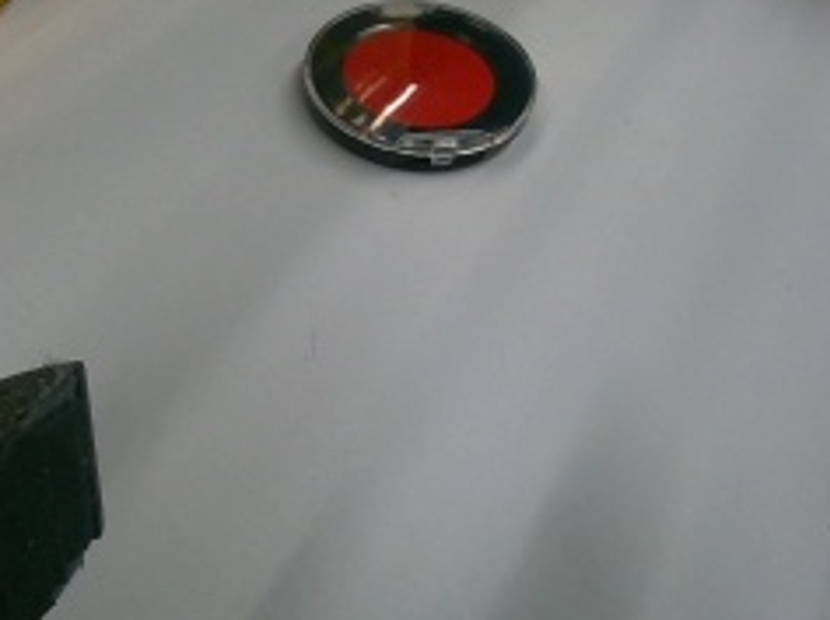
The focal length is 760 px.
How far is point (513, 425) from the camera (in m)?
0.158
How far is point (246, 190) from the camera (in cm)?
18.8
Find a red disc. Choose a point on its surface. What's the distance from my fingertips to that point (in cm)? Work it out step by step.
Where the fingertips would meet: pixel (464, 390), depth ≈ 11.4 cm
Red disc: pixel (422, 85), depth ≈ 20.2 cm
Forward = object depth - fingertip depth = 20.2 - 11.4 = 8.8 cm
Right of the fingertips ≈ -0.4 cm
Down from the fingertips ≈ -7.5 cm
Total distance = √(forward² + right² + down²) = √(8.8² + (-0.4)² + (-7.5)²) = 11.6 cm
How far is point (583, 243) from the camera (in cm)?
18.8
